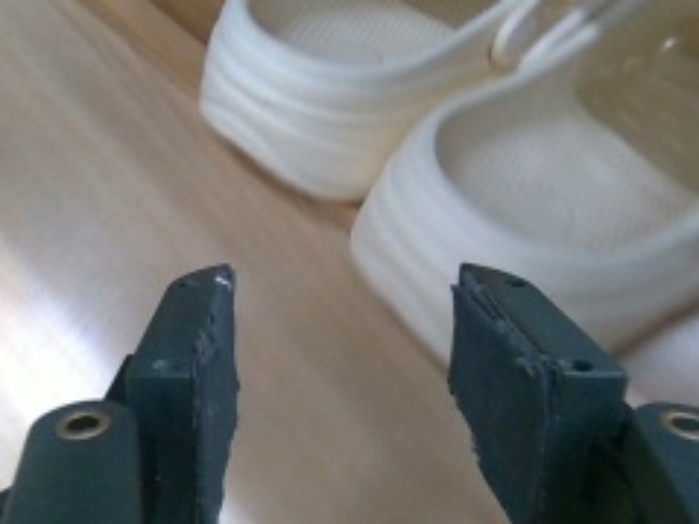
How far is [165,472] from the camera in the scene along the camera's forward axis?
2.84 inches

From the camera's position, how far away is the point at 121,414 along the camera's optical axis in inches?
2.68

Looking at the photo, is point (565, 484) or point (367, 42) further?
point (367, 42)

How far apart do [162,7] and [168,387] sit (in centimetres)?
27.8

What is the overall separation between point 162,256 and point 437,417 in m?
0.10

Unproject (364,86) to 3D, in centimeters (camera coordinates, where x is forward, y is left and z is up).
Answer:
(19.7, -0.4, 5.4)

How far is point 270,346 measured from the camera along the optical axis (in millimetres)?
199

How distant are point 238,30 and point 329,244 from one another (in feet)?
0.26

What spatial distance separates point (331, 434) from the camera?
0.18 meters

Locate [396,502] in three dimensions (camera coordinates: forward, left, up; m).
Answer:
(0.177, -0.013, -0.067)

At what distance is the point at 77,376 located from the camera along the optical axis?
176 mm

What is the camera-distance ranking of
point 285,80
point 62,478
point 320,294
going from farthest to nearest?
point 320,294
point 285,80
point 62,478

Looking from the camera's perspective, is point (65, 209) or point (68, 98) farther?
point (68, 98)

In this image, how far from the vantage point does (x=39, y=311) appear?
186mm

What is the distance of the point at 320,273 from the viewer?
0.22 m

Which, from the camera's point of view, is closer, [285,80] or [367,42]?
[285,80]

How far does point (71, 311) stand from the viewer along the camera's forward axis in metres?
0.19

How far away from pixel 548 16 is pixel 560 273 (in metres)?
0.11

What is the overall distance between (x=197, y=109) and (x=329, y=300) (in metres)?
0.11

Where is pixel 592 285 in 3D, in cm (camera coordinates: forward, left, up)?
(18.6, -6.8, -0.7)

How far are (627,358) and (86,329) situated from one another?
0.591 ft

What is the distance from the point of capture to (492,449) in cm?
8.9

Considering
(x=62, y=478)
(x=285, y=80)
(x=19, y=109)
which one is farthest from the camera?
(x=19, y=109)
